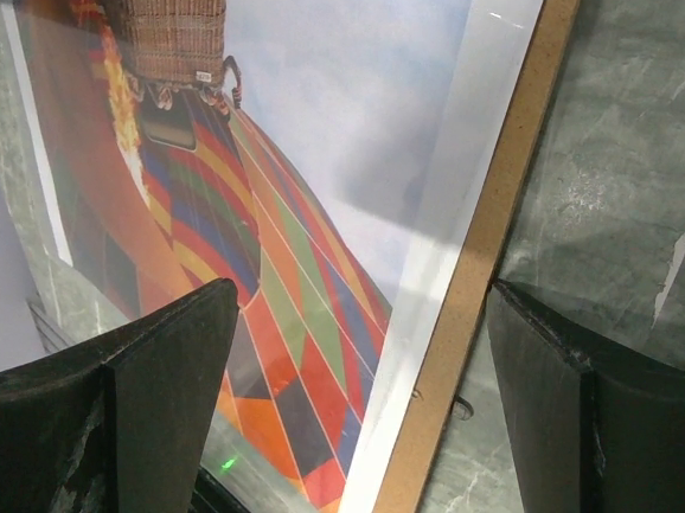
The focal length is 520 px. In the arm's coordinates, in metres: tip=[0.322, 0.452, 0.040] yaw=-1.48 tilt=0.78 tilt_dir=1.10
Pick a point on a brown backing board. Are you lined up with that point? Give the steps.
Brown backing board: pixel (427, 412)
Where the gripper would land if it went straight down: (412, 258)
Error right in the image ≈ 0.008 m
Error up in the image ≈ -0.064 m
Image right, in the arm's axes = (cos(yaw), sin(yaw)) = (cos(-1.48), sin(-1.48)) = (0.091, -0.996)
Image up, in the arm's axes = (-sin(yaw), cos(yaw)) = (0.996, 0.091)
Move = error right × image right + error up × image up = 0.008 × (0.091, -0.996) + (-0.064) × (0.996, 0.091) = (-0.063, -0.014) m
New position = tip + move = (0.322, 0.452) + (-0.063, -0.014) = (0.259, 0.438) m
Length of the move = √((-0.063)² + (-0.014)²) = 0.065 m
Lined up (within 0.02 m)? 0.065 ≥ 0.02, so no
